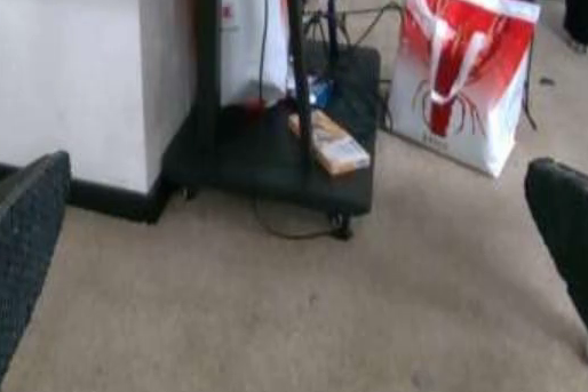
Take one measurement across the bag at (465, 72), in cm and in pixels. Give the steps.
True size ≈ 28.0 cm
Opposite edges: (397, 59), (524, 84)
Size in the image = sqrt((524 - 397)^2 + (84 - 59)^2) = 129 px
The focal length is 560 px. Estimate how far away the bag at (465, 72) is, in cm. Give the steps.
Depth = focal length * true size / size in the image = 560 * 28.0 / 129 = 121.6 cm
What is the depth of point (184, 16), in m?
1.144
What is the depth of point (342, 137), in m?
1.164
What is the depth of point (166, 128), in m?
1.127
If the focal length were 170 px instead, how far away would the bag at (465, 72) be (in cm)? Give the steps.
Depth = focal length * true size / size in the image = 170 * 28.0 / 129 = 36.9 cm
